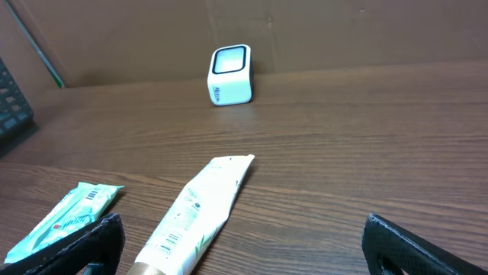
Right or left: which way to slide the gripper toward the teal packet? Use a full sentence.
Answer:
In the photo, the teal packet is found to the left of the gripper.
Approach-axis distance from fingertips to the tube at (x=195, y=218), please. Use cm. Use a full sentence.
Answer:
The axial distance from the jaws to the tube at (x=195, y=218) is 13.8 centimetres.
For alignment with the tube at (x=195, y=218), is a rightward move of the end effector required?
Answer:
No
Would the hand remain short of the teal packet following a 10 centimetres forward move along its axis?
Answer:
Yes
